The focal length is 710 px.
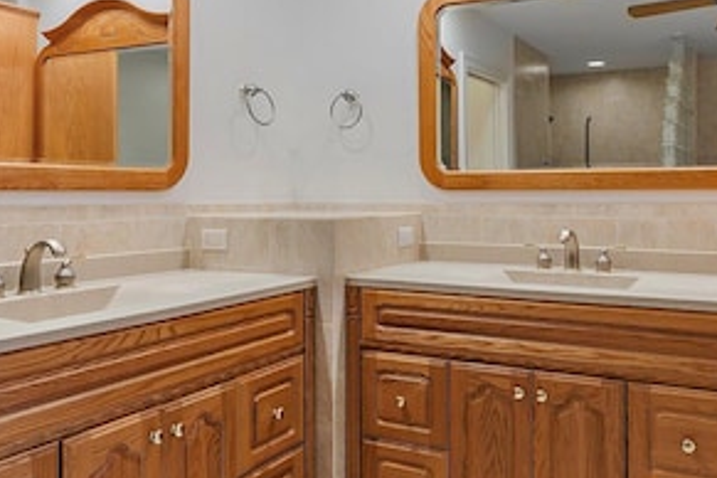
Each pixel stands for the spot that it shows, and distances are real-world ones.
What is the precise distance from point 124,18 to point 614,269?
195 cm

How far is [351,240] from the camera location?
95.7 inches

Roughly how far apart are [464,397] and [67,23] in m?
1.73

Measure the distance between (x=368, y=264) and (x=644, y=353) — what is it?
963 mm

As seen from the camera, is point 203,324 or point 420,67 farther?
point 420,67

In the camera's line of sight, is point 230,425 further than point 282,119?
No

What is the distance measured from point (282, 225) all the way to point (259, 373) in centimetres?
52

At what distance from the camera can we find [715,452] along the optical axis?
6.10 ft

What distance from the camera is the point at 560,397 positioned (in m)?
2.08

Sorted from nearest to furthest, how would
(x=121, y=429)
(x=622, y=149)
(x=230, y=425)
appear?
(x=121, y=429) < (x=230, y=425) < (x=622, y=149)

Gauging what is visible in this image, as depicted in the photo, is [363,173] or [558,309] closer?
[558,309]

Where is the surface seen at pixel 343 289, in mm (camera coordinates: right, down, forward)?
(-40, 166, 2428)

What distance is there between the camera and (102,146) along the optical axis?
2429mm

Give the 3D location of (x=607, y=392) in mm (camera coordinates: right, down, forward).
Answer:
(719, 439, 2005)

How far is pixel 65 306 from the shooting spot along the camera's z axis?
2.15 meters

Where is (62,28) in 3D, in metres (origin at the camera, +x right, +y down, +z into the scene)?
(-0.92, -0.67, 2.30)

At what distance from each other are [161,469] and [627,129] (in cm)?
189

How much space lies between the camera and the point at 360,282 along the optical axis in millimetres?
2404

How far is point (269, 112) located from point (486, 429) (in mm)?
1671

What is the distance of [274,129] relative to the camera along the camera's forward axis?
10.4 ft

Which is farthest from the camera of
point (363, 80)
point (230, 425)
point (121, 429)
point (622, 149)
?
point (363, 80)

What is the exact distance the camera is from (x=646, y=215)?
2497mm

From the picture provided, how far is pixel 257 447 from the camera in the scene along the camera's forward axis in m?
2.21
